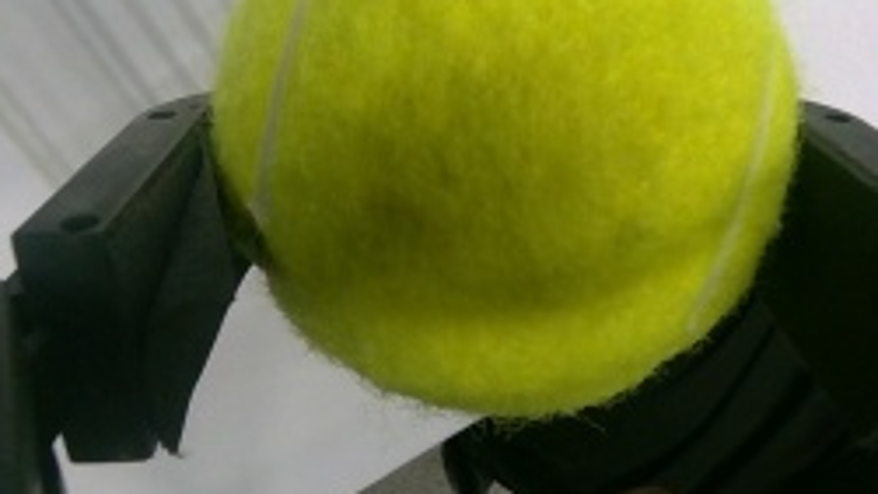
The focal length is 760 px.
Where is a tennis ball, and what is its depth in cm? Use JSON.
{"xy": [501, 92], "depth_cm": 8.1}
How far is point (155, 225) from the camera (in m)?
0.084
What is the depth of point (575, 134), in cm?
8.2
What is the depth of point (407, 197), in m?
0.086
